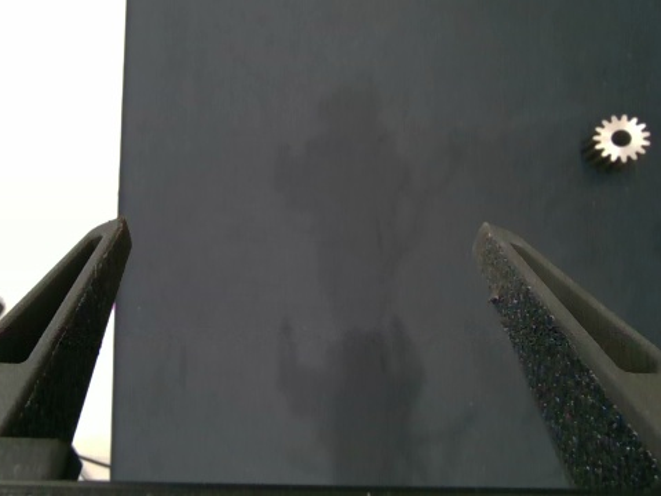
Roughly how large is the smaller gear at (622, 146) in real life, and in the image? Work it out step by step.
True size ≈ 4.1 cm
Endpoints: (596, 128), (638, 157)
Apparent size = √((638 - 596)² + (157 - 128)²) = 51 px
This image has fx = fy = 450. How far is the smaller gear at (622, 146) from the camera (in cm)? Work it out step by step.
Depth = focal length × true size / apparent size = 450 × 4.1 / 51 = 36.2 cm
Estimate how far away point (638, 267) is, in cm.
38.5
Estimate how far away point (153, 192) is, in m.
0.494
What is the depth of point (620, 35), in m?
0.415
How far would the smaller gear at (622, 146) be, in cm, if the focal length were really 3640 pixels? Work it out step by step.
Depth = focal length × true size / apparent size = 3640 × 4.1 / 51 = 292.6 cm
